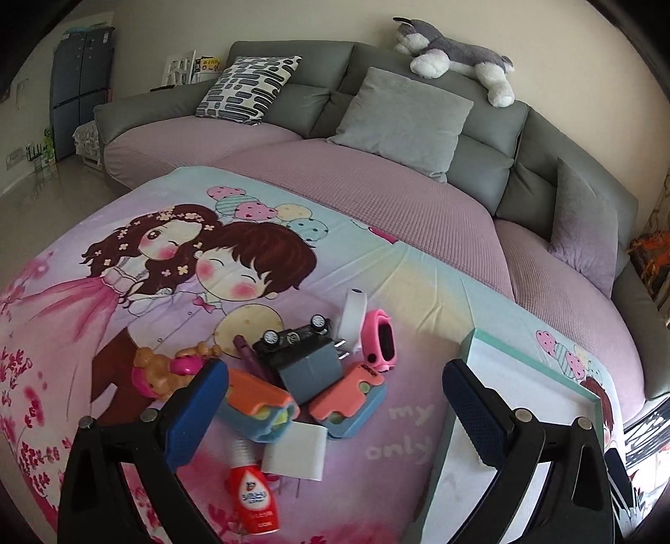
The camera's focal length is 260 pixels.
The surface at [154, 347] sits 19.0 centimeters from the camera.
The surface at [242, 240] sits 30.5 centimeters from the camera.
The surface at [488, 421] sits 6.7 centimeters from the camera.
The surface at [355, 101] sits 71.0 centimeters from the camera.
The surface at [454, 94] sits 64.9 centimeters from the camera.
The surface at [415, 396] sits 21.8 centimeters from the camera.
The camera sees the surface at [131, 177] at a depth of 65.0 centimeters.
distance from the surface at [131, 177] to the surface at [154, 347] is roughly 86.3 centimeters
